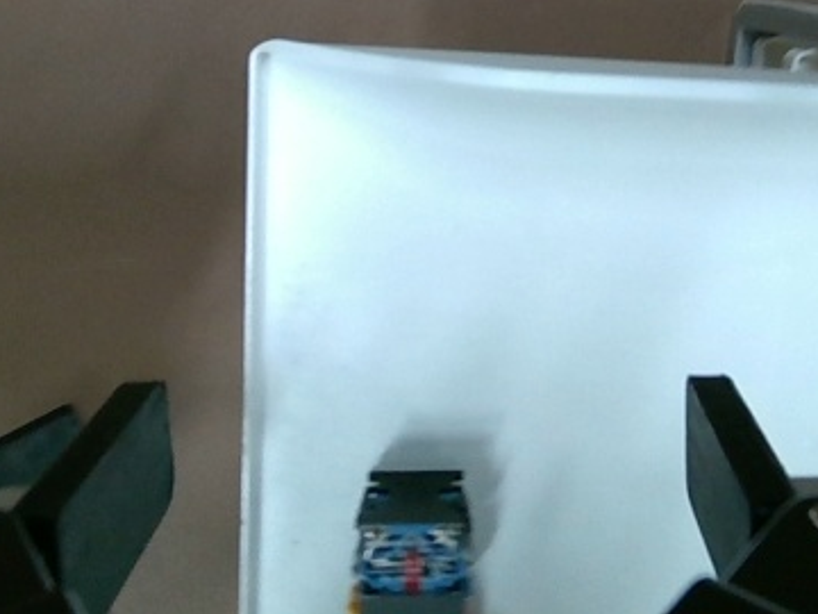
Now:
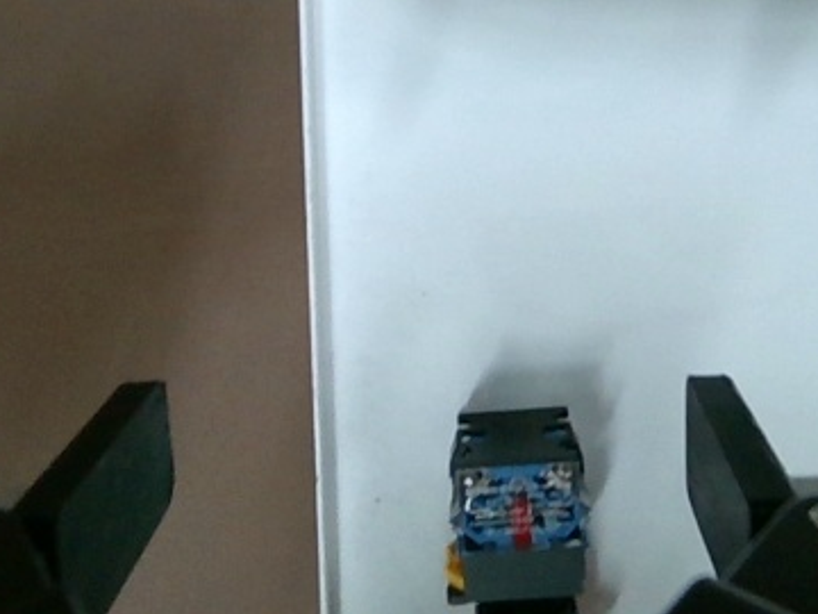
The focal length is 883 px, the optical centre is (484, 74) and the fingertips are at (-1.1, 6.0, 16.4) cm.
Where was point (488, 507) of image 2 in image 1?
[384, 558]
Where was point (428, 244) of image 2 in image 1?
[350, 326]
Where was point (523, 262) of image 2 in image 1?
[432, 346]
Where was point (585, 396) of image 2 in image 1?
[478, 462]
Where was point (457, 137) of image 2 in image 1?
[381, 239]
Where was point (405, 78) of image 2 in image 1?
[338, 187]
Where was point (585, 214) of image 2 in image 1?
[487, 309]
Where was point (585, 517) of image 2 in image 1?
[467, 570]
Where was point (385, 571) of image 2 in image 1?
[296, 605]
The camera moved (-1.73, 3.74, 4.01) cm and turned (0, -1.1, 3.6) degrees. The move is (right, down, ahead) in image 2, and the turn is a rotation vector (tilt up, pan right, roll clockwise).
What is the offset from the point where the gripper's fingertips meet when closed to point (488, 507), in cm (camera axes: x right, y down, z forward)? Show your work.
Same point in image 1: (384, 558)
Lens distortion: small
With the camera's turn undone = (384, 558) rotated by (0, 1.1, -3.6) degrees = (432, 562)
Shift in x = 432 − 488 = -56 px
Pixels from centre = 432 − 484 = -52 px
Depth = (focal length × move right − pixels from centre × move ahead) / shift = (883 × (-1.73) − (-52) × 4.01) / (-56) = (-1527.59 − (-208.52)) / (-56) = -1319.07 / (-56) = 23.6 cm
Right of the camera = (x − centre x) × depth / focal length = (488 − 484) × 23.6 / 883 = 0.1 cm
Down from the camera = (y − centre y) × depth / focal length = (507 − 74) × 23.6 / 883 = 11.6 cm
From the fingertips = (right, down, depth) − fingertips = (0.1, 11.6, 23.6) − (-1.1, 6.0, 16.4) = (1.2, 5.6, 7.2) cm
Between the fingers? no
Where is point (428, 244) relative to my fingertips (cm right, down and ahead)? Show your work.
Same point in image 1: (350, 326)
Lens distortion: small
With the camera's turn undone = (350, 326) rotated by (0, 1.1, -3.6) degrees = (383, 333)
Shift in y = 333 − 244 = 89 px
Pixels from centre = 333 − 74 = 259 px
Depth = (focal length × move down − pixels from centre × move ahead) / shift = (883 × 3.74 − 259 × 4.01) / 89 = (3302.42 − 1038.59) / 89 = 2263.83 / 89 = 25.4 cm
Right of the camera = (x − centre x) × depth / focal length = (428 − 484) × 25.4 / 883 = -1.6 cm
Down from the camera = (y − centre y) × depth / focal length = (244 − 74) × 25.4 / 883 = 4.9 cm
From the fingertips = (right, down, depth) − fingertips = (-1.6, 4.9, 25.4) − (-1.1, 6.0, 16.4) = (-0.5, -1.1, 9.0) cm
Between the fingers? no
